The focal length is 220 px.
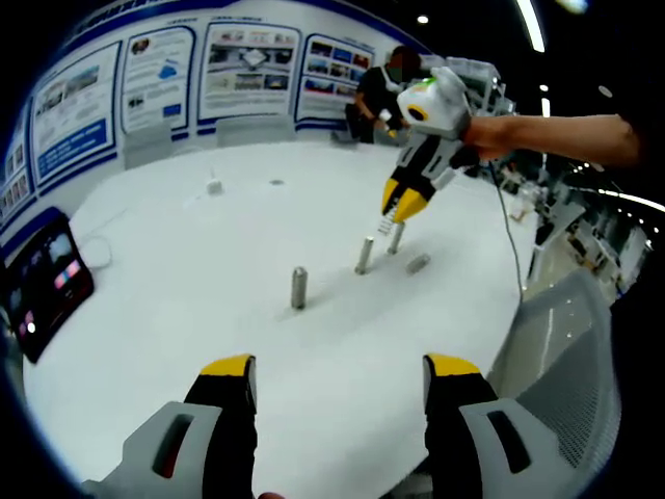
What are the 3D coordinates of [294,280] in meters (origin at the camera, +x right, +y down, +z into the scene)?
(-0.042, 0.026, 0.222)

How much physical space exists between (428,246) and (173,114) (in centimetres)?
217.6

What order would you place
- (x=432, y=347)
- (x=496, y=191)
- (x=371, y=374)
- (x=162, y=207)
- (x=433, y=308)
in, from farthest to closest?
(x=496, y=191)
(x=162, y=207)
(x=433, y=308)
(x=432, y=347)
(x=371, y=374)

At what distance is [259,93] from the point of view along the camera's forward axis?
5.284 feet

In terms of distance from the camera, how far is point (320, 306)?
0.259m

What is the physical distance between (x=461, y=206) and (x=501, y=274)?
1.224 feet

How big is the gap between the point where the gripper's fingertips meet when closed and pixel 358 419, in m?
0.100

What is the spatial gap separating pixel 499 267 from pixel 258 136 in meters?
1.136

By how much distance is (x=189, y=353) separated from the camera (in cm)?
17.4

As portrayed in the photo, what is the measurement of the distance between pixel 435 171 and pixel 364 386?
242 mm

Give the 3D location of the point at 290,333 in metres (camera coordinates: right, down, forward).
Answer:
(-0.049, 0.084, 0.223)

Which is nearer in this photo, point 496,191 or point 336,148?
point 336,148

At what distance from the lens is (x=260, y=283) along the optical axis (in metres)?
0.271

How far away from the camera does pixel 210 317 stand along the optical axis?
0.708 ft

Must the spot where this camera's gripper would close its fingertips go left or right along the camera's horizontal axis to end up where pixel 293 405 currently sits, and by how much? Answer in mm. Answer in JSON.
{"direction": "left", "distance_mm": 41}

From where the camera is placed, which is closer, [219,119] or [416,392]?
[416,392]

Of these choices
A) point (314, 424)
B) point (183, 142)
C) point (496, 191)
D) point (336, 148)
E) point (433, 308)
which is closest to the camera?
point (314, 424)

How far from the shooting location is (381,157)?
1040mm

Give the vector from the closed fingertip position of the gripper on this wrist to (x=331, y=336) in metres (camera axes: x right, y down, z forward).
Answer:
(-0.008, 0.030, 0.113)

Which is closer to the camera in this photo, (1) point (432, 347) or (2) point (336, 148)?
(1) point (432, 347)

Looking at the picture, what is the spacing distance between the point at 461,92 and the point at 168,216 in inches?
20.80

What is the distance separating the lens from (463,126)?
7.71 inches

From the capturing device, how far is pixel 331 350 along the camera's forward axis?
0.700 ft

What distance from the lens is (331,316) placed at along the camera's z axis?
24.9 cm

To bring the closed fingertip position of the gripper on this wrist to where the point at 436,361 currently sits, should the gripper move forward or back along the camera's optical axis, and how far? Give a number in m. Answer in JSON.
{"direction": "back", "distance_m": 0.026}

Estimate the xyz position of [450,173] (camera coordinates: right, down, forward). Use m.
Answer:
(0.131, -0.093, 0.216)

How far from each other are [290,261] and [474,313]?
288 millimetres
